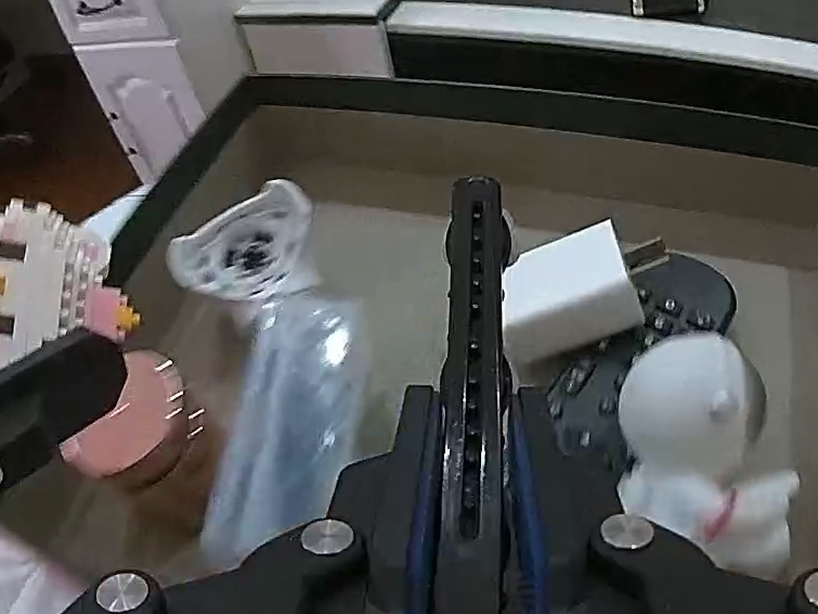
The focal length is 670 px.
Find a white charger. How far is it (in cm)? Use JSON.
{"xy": [573, 304], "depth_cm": 22.1}
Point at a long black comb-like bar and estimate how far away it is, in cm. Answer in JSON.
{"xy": [474, 358], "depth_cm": 12.2}
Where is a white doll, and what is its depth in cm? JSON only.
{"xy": [698, 433], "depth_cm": 16.6}
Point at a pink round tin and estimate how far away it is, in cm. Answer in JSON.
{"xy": [137, 433], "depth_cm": 18.2}
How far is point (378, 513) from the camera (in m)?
0.086
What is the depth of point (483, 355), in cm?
12.0
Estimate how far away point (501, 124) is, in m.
0.287
